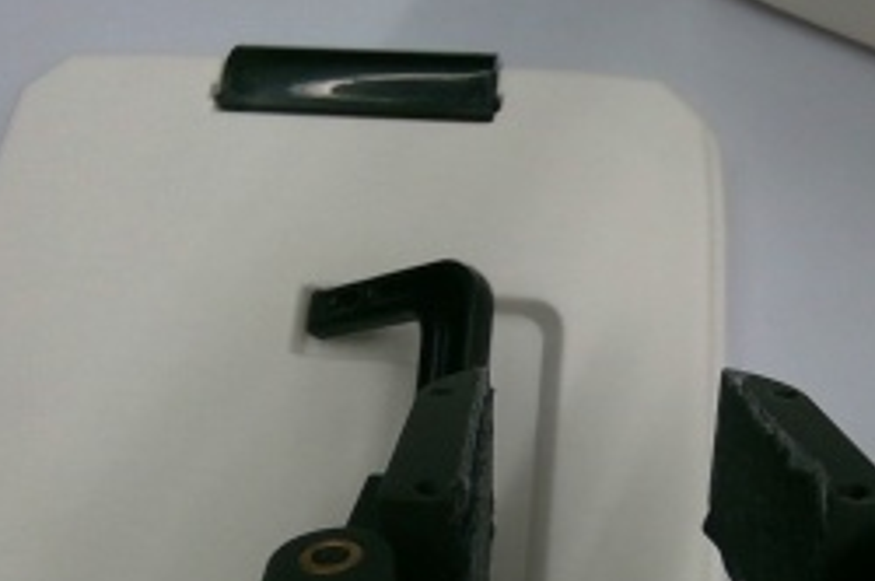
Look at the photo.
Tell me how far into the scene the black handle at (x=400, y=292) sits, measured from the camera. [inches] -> 6.1 in
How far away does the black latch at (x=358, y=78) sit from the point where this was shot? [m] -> 0.185 m
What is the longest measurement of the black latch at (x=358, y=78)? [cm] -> 6.8 cm
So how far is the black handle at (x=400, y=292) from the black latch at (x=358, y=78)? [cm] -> 6.5 cm
